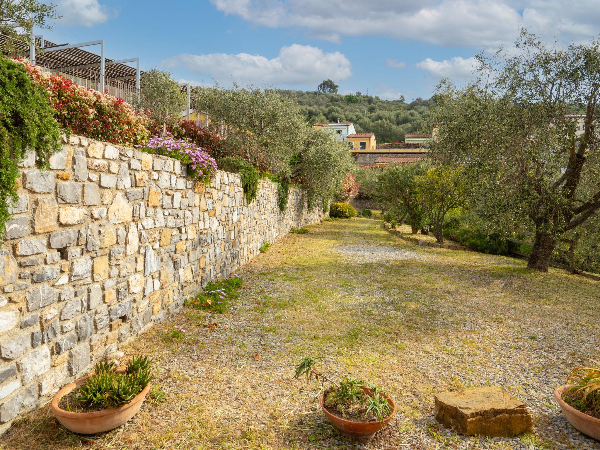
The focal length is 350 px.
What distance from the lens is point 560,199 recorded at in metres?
8.33

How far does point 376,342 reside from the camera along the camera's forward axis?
4.73 meters

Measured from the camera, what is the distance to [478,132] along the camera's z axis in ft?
29.0

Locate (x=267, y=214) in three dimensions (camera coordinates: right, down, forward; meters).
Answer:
(-1.13, -0.37, 12.31)

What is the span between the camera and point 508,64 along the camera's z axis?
346 inches

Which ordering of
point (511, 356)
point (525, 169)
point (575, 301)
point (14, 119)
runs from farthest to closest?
point (525, 169) → point (575, 301) → point (511, 356) → point (14, 119)

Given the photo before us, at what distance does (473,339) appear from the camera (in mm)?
4945

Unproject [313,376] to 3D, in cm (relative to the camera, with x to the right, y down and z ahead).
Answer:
(15, 168, 386)

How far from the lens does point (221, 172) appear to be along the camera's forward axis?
23.7 feet

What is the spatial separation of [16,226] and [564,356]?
6105 millimetres

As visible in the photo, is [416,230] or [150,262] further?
[416,230]

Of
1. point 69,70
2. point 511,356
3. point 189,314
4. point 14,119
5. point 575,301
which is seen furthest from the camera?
point 69,70

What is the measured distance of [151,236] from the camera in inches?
183

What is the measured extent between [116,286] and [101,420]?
5.09 feet

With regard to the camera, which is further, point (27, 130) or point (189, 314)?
point (189, 314)

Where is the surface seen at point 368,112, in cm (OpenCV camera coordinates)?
(1392, -2296, 7125)

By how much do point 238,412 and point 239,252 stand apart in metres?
5.88

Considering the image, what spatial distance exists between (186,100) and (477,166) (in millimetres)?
12446

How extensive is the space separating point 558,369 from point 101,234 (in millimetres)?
5423

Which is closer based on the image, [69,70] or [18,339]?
[18,339]

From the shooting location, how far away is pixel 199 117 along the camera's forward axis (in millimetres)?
22547

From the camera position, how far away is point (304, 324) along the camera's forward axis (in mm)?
5301

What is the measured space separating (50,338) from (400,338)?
407cm
